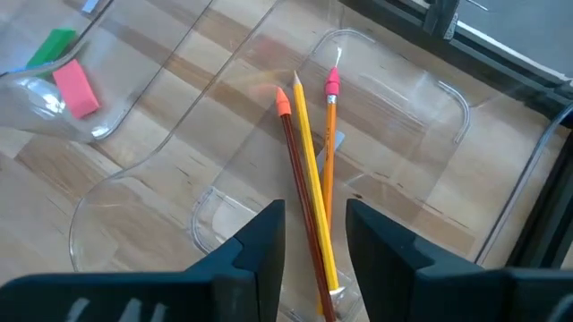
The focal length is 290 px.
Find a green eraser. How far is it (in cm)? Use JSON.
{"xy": [63, 36], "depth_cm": 25.4}
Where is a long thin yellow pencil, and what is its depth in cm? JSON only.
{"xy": [325, 242], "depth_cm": 21.2}
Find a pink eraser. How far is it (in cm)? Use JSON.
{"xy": [81, 99], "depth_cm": 24.3}
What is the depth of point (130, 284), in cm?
3.4
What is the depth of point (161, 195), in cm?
23.8
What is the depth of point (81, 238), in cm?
23.1
